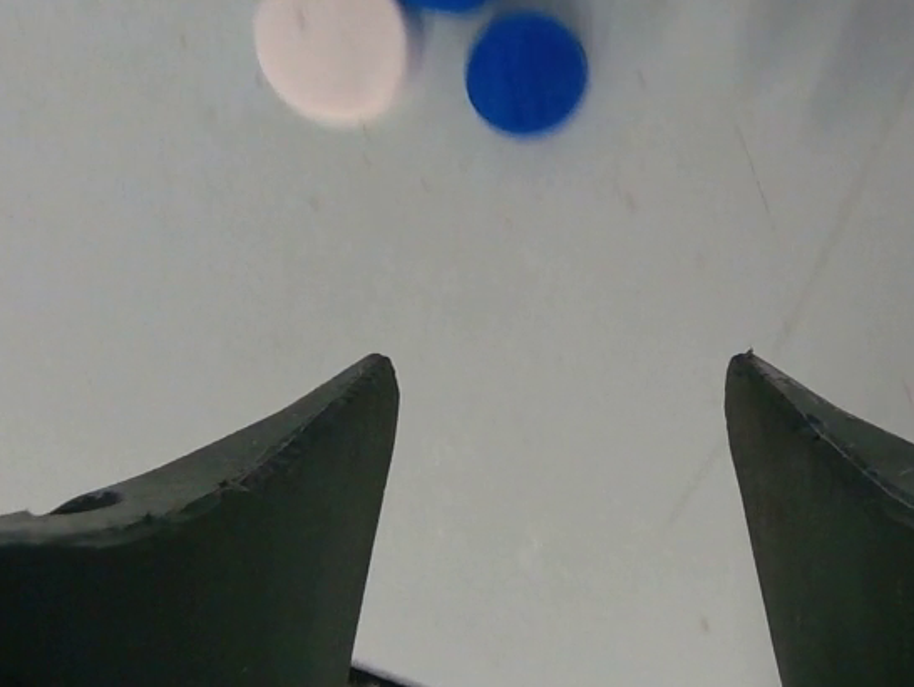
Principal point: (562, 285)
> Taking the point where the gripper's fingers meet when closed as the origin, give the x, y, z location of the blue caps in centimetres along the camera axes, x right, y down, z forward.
(-0.8, -7.0, 2.8)
